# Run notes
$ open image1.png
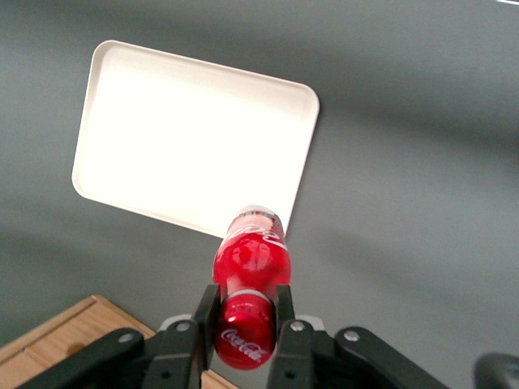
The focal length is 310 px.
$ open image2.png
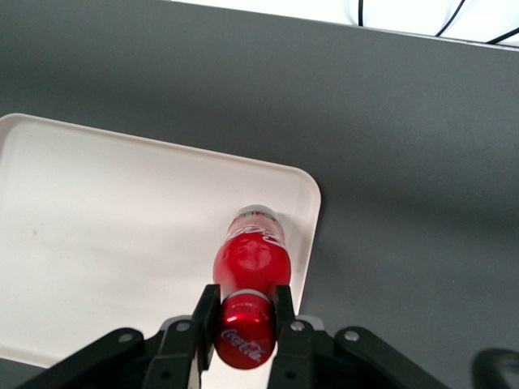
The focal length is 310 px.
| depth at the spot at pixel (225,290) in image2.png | 15.9 cm |
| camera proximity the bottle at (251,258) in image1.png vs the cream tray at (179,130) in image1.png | the bottle |
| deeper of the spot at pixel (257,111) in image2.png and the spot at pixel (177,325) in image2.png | the spot at pixel (257,111) in image2.png |
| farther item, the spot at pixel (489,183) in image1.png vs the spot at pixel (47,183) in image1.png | the spot at pixel (47,183) in image1.png |
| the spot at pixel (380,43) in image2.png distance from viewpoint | 34.3 cm |
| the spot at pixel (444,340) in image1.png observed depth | 49.8 cm |
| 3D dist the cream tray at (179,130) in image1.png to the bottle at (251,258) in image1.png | 38.8 cm |
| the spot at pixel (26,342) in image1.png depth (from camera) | 41.2 cm |
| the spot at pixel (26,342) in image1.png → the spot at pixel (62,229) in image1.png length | 20.0 cm |
